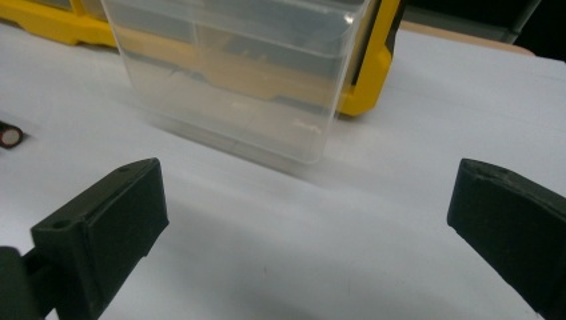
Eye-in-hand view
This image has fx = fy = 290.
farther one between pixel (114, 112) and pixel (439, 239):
pixel (114, 112)
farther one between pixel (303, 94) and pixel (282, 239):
pixel (282, 239)
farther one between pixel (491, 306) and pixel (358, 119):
pixel (358, 119)
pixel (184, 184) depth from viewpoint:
16.7 centimetres
